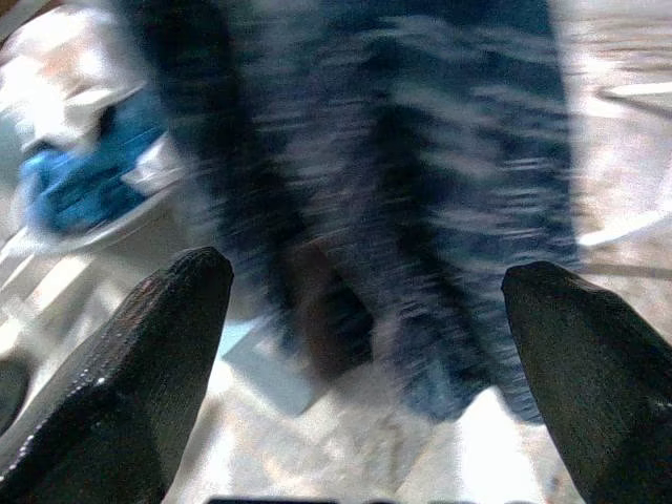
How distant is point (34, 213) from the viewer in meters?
0.45

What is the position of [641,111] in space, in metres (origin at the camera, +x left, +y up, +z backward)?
(-0.638, 0.285, -0.887)

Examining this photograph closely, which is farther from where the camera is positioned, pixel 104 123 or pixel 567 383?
pixel 104 123

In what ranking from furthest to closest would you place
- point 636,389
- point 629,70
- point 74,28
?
point 629,70 → point 74,28 → point 636,389

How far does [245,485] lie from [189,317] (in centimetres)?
86.5

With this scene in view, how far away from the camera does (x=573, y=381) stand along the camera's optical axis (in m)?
0.07

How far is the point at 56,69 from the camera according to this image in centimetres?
43.4

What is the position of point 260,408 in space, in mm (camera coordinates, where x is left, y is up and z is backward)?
(157, -334, -876)

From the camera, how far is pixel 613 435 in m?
0.06

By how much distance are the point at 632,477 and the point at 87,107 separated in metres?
0.48

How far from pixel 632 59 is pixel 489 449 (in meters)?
0.91

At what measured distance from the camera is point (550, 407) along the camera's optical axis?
81 millimetres

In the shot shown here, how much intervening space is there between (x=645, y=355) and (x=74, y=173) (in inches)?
18.95

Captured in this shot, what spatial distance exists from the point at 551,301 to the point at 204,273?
2.68 inches

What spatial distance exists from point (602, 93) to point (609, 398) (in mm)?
1097

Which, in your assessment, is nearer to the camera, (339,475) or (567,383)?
(567,383)

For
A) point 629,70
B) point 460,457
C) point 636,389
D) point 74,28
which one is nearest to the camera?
point 636,389

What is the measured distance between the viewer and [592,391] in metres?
0.07

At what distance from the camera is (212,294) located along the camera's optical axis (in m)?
0.09

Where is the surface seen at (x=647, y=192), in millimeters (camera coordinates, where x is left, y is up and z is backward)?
(-596, 105, -812)

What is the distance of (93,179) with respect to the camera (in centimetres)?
42.7

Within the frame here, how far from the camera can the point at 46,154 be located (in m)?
0.42
